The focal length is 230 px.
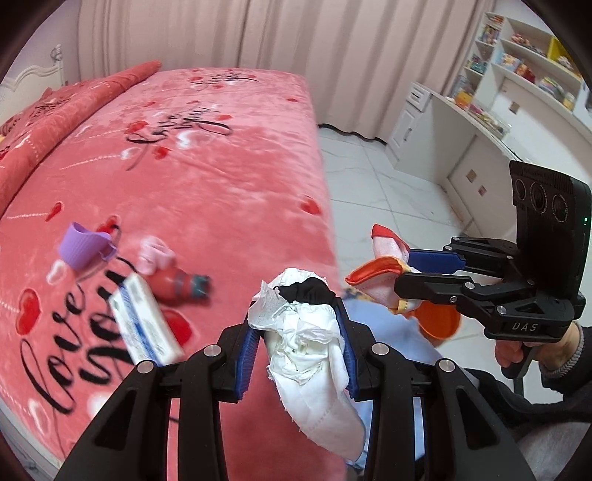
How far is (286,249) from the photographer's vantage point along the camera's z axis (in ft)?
1.050

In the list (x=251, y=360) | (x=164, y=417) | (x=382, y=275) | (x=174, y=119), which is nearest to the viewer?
(x=164, y=417)

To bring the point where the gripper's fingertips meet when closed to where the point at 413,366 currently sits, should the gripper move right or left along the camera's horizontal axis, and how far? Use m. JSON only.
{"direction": "right", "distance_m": 0.044}

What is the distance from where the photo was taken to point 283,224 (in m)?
0.344

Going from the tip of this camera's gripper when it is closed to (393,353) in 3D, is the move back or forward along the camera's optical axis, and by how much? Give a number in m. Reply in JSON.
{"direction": "back", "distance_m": 0.059}

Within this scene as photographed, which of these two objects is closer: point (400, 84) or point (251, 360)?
point (251, 360)

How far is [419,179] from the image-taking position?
1607mm

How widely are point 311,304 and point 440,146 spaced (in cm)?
188.0

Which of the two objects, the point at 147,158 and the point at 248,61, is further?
the point at 248,61

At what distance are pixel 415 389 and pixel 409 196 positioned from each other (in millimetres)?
1608

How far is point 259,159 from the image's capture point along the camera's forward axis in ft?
1.413

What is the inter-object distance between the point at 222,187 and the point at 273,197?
9.1cm

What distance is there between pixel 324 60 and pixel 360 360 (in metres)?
1.850

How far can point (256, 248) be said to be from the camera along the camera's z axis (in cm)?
30.6

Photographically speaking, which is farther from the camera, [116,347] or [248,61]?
[248,61]

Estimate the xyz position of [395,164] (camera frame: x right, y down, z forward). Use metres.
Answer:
(0.800, -0.704, 1.561)

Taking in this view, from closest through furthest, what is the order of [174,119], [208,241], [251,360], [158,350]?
[251,360] → [158,350] → [208,241] → [174,119]

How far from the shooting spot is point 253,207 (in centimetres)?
34.8

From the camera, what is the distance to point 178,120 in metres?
0.510

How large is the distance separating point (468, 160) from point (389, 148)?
0.702 m

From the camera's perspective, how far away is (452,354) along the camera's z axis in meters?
0.797

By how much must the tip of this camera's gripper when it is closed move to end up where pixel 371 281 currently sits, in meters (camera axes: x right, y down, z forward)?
(0.053, -0.016, 0.018)

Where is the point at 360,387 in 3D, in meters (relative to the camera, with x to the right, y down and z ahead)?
(0.022, 0.043, 0.062)

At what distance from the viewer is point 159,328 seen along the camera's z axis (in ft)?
0.632

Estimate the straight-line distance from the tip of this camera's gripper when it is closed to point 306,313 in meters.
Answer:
0.035

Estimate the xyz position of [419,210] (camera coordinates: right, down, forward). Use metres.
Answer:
(0.844, -0.296, 1.339)

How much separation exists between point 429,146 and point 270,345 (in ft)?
6.079
